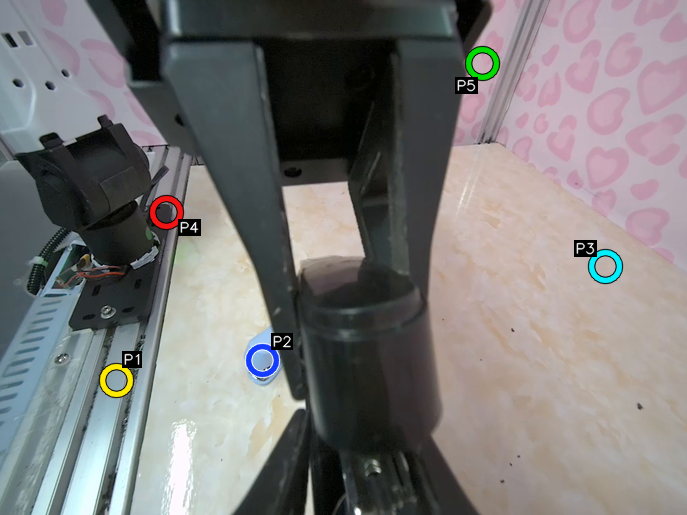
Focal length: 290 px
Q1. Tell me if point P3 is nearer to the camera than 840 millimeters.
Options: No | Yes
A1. Yes

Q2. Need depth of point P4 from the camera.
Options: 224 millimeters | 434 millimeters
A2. 434 millimeters

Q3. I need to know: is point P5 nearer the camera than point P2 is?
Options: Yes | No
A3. No

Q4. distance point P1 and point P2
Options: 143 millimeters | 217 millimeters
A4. 143 millimeters

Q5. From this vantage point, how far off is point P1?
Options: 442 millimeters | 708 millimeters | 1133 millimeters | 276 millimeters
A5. 276 millimeters

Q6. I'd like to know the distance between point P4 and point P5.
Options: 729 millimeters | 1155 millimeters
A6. 729 millimeters

